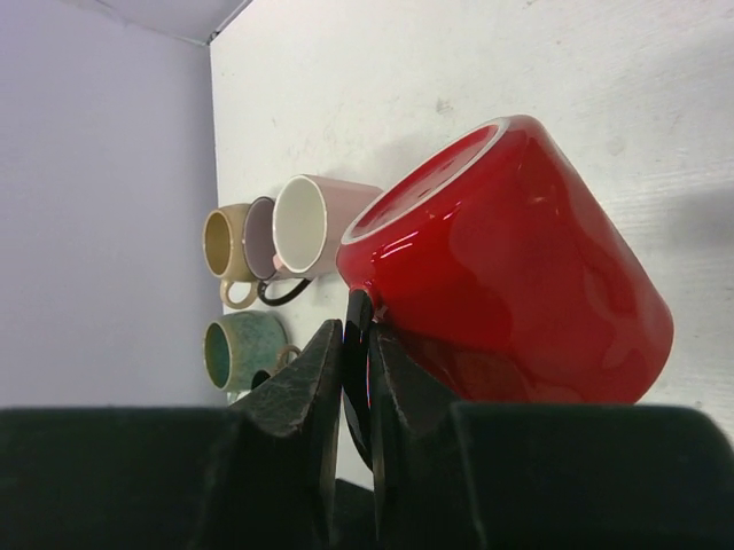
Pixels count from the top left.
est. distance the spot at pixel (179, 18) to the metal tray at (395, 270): Not in frame
